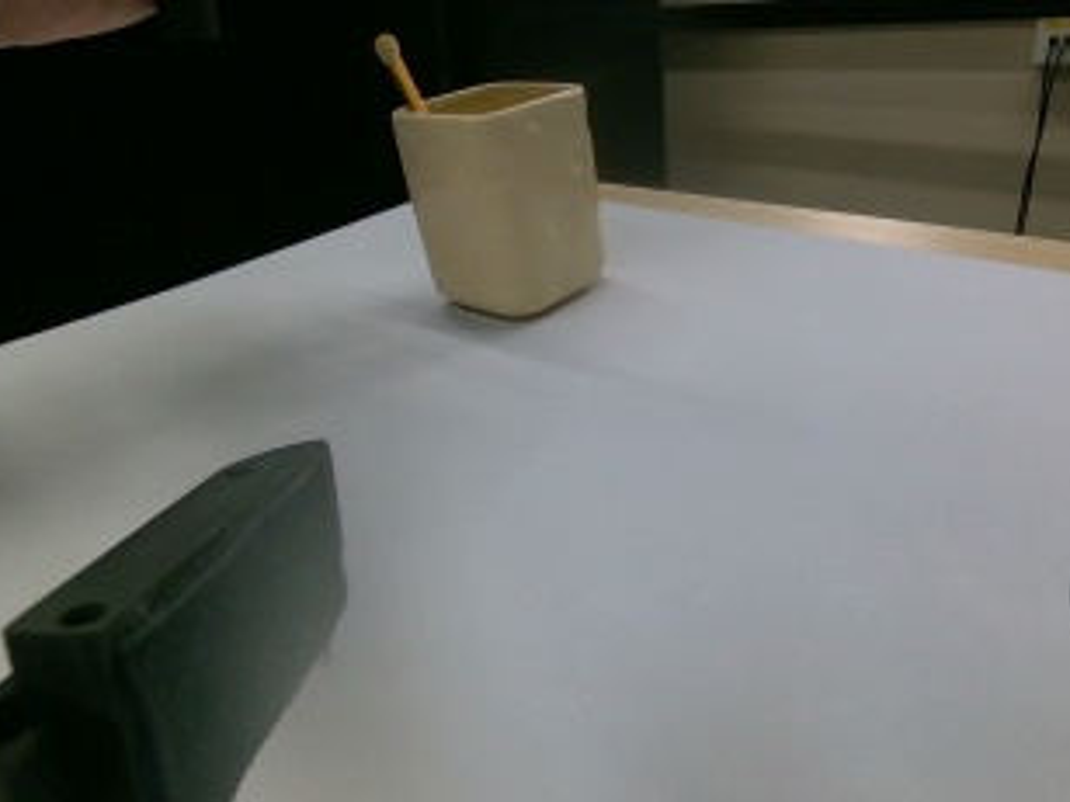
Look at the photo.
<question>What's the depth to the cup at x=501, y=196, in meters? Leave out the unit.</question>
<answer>0.376</answer>
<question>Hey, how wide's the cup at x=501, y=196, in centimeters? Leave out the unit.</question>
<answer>9.8</answer>
